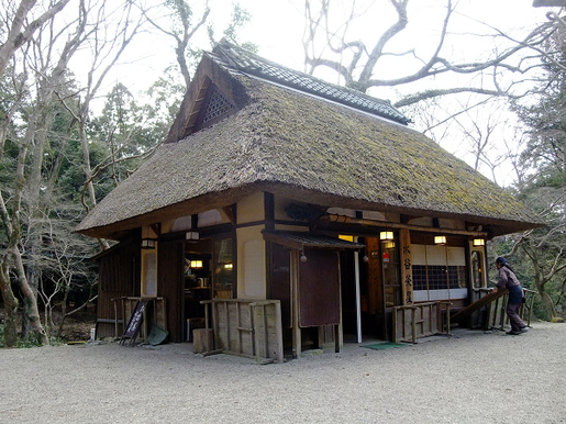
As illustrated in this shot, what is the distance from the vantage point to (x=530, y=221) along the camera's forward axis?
10095 millimetres

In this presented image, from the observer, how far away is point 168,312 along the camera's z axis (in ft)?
28.5

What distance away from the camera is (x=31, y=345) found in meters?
11.0

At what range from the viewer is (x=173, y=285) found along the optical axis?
339 inches

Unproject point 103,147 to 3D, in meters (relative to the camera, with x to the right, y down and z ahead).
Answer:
(-7.22, -2.60, 18.44)

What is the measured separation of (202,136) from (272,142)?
2.93m

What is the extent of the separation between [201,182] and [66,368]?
3193 mm

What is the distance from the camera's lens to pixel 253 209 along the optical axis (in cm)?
686

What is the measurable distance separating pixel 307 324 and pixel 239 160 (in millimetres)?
2378

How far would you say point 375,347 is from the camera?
24.1 feet

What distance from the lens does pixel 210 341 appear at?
697 centimetres

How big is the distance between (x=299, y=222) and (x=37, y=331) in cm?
808

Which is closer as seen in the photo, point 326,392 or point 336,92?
point 326,392

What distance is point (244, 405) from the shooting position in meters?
4.05

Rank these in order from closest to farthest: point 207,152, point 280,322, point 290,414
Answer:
1. point 290,414
2. point 280,322
3. point 207,152

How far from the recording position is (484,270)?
10955mm

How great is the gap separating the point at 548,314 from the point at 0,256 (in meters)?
19.0

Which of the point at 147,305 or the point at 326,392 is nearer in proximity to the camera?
the point at 326,392

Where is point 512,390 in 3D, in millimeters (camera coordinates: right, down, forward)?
(2164, 1681, 4446)

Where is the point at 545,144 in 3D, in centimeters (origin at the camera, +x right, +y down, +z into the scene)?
(812, -210, 1442)

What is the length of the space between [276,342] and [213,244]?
2.43m

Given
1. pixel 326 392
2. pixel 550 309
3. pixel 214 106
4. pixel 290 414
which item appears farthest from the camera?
pixel 550 309

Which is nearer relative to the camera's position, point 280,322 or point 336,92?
point 280,322
